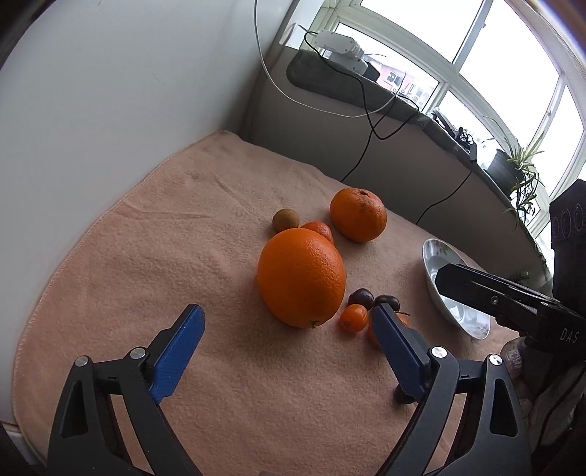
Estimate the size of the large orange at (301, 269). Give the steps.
True size ≈ 6.9 cm
Edge pixels: (297, 326), (304, 229)
Size in pixels = √((304 - 297)² + (326 - 229)²) = 97 px
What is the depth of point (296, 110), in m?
0.422
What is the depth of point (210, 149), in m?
0.288
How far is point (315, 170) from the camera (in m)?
0.358
